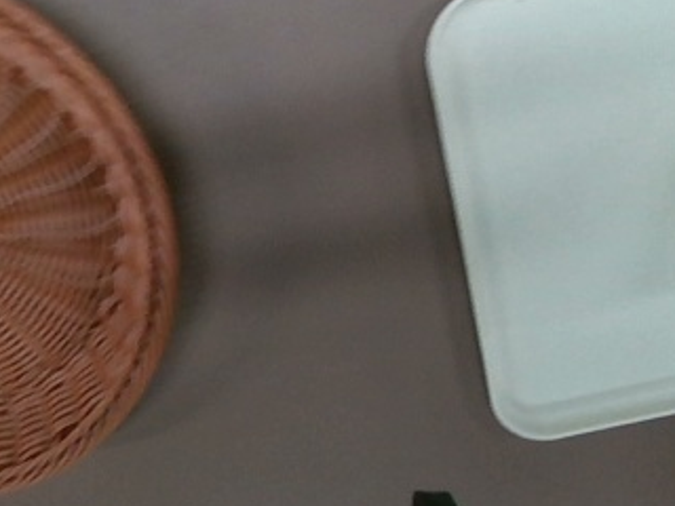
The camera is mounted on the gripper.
Report the depth value at the cream tray at (x=612, y=230).
(a) 26.2 cm
(b) 47.4 cm
(c) 85.7 cm
(b) 47.4 cm
camera to point (x=587, y=454) distance pls
(a) 21.3 cm
(b) 52.2 cm
(c) 13.6 cm
(d) 33.4 cm
(b) 52.2 cm
how far away is point (x=587, y=454) from the cream tray at (x=612, y=230)
(a) 22.0 cm
(b) 14.4 cm
(b) 14.4 cm
